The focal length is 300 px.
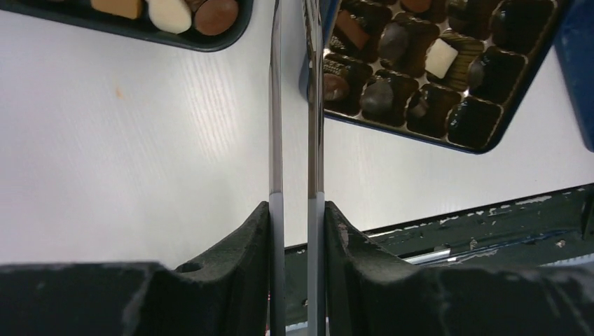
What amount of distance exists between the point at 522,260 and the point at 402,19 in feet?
1.219

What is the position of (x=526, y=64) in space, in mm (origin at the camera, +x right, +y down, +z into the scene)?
(190, -89, 254)

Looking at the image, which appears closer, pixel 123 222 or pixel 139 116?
pixel 139 116

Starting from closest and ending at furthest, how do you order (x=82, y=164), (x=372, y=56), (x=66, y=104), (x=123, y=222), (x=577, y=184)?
(x=372, y=56)
(x=66, y=104)
(x=82, y=164)
(x=123, y=222)
(x=577, y=184)

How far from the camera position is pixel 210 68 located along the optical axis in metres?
0.271

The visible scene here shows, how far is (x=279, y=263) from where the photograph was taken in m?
0.124

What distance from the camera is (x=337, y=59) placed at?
10.02 inches

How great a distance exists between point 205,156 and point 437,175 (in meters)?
0.255

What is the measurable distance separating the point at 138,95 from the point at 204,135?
0.218 ft

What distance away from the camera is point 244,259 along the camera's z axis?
78 mm

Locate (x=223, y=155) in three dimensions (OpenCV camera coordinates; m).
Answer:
(-0.079, -0.014, 0.303)

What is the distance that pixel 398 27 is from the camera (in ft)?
0.830

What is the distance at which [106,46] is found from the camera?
25.3 centimetres

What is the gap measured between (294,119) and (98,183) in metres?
0.205

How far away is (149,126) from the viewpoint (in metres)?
0.283

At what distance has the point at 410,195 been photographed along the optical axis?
0.351 m

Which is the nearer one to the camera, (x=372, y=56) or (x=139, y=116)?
(x=372, y=56)

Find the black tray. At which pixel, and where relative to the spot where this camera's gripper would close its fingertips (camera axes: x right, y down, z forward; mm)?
[140,31], offset (-123, -125, 83)
